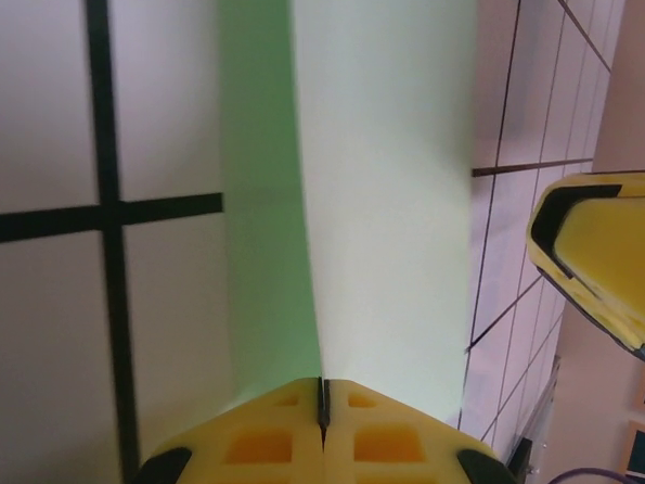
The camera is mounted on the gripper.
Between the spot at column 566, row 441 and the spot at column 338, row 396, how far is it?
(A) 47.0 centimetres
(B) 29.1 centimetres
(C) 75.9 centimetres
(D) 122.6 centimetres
(C)

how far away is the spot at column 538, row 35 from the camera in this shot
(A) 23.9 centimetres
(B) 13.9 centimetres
(A)

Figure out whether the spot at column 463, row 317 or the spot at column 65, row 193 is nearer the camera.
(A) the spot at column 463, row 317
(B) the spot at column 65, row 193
(B)

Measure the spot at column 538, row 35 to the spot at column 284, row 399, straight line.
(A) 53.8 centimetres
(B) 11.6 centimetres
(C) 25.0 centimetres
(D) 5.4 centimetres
(C)

